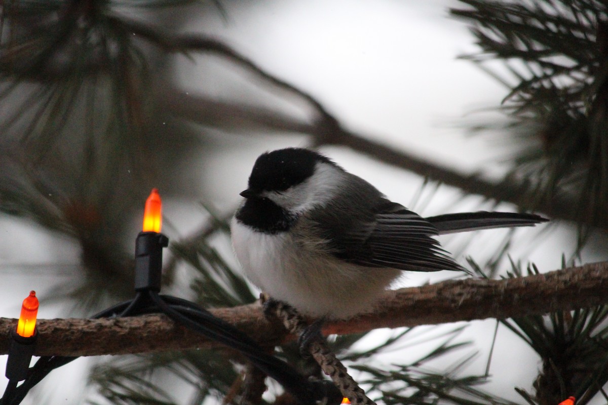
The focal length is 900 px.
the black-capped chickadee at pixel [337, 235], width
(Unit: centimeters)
about 5.5 centimeters

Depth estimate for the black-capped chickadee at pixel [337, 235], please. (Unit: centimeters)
about 33.1 centimeters

